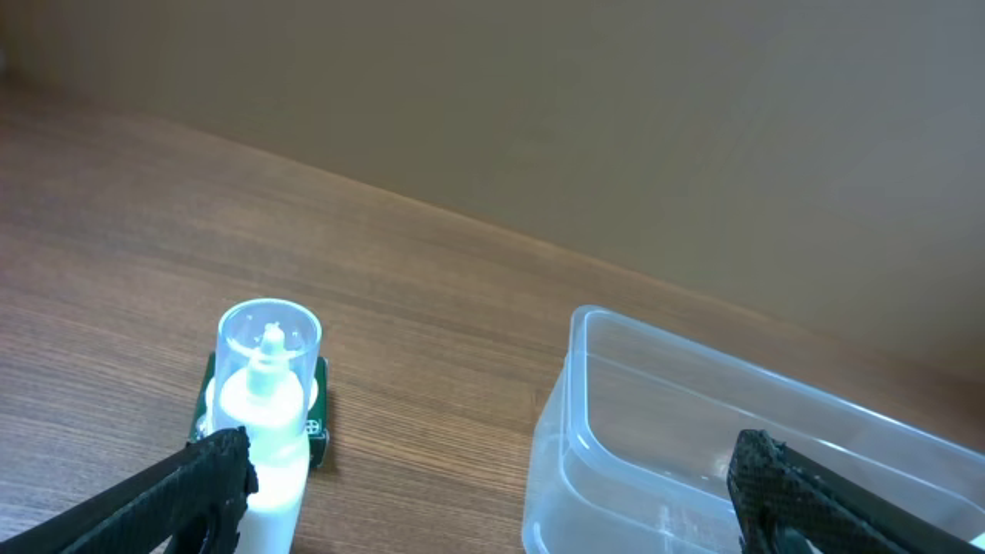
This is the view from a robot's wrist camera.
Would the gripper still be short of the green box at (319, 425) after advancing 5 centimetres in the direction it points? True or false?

true

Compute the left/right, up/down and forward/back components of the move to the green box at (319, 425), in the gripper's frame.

left by 4 inches; down by 4 inches; forward by 5 inches

